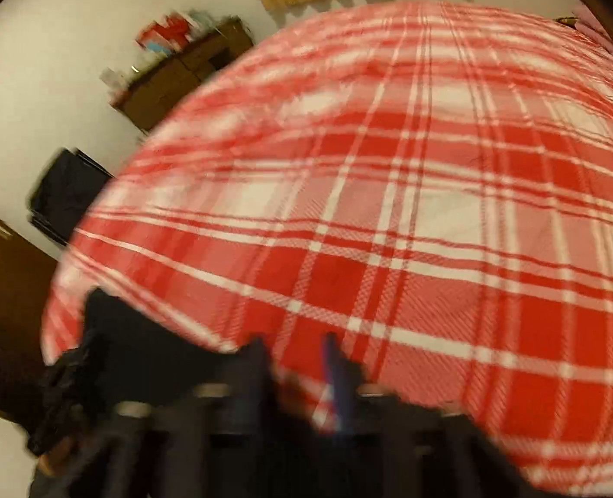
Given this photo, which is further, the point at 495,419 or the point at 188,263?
the point at 188,263

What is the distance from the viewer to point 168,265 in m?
0.234

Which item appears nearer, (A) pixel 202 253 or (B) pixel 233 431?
(B) pixel 233 431

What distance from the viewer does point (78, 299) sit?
27.3cm

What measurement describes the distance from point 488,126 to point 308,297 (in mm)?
212

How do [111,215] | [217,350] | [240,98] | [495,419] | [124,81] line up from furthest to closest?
[124,81]
[240,98]
[111,215]
[217,350]
[495,419]

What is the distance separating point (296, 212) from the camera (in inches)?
7.86

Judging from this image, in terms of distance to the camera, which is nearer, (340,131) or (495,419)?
(495,419)

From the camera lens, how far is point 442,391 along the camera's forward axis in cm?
10.2

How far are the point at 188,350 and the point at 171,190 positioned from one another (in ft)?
0.781

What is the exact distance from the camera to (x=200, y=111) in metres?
0.444

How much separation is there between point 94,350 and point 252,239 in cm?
20.3

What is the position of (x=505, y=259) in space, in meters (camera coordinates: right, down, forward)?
(0.114, 0.003, 0.121)

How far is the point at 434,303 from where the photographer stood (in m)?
0.127

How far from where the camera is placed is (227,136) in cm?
33.7

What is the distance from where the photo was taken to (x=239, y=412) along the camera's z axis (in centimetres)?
6.8

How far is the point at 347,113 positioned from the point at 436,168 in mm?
125

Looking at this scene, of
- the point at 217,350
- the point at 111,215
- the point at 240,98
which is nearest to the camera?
the point at 217,350

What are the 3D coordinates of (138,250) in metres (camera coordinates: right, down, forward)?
(-0.200, -0.002, 0.272)

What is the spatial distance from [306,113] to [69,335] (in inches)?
17.26

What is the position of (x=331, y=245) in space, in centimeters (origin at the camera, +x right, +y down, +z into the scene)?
(1.6, -0.2, 17.1)

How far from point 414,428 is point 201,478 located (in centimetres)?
6.0

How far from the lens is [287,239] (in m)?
0.188
